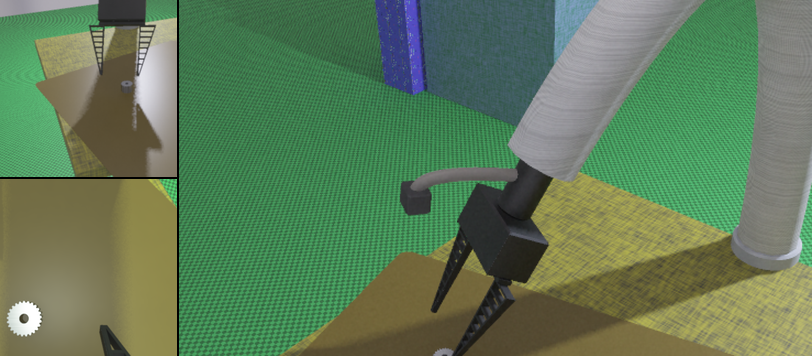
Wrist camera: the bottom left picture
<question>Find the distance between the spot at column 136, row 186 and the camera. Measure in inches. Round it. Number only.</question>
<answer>9</answer>
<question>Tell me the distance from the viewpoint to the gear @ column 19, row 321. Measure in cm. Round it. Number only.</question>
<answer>18</answer>
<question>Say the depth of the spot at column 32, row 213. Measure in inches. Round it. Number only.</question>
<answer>8</answer>
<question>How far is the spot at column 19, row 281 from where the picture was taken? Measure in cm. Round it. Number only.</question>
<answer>20</answer>
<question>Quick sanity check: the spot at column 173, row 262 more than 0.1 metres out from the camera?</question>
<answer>yes</answer>
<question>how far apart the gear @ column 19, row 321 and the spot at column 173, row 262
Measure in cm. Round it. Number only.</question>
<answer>14</answer>
